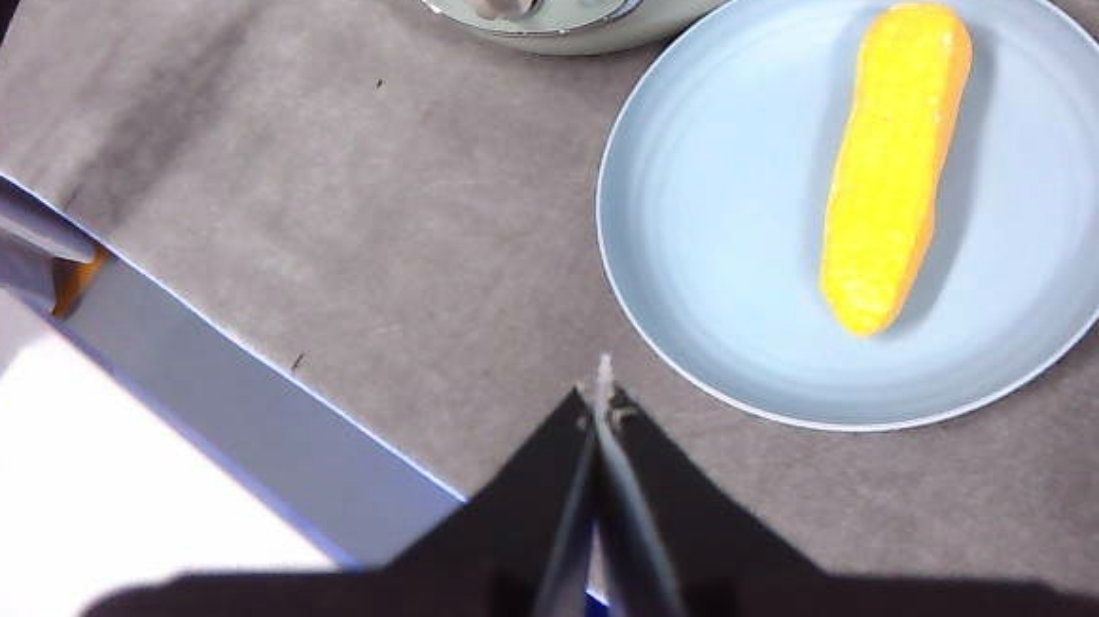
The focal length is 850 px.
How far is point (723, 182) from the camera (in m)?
0.37
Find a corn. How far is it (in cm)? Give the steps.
Pixel: (914, 59)
Edges: (853, 332), (927, 3)
Span in the image = sqrt((927 - 853)^2 + (332 - 3)^2) = 337 px
Real span: about 13.0 cm
Distance = focal length * real span / span in the image = 850 * 13.0 / 337 = 32.8 cm
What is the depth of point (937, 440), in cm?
29.9
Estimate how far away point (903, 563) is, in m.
0.29
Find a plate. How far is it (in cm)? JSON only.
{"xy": [725, 139], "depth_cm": 37.4}
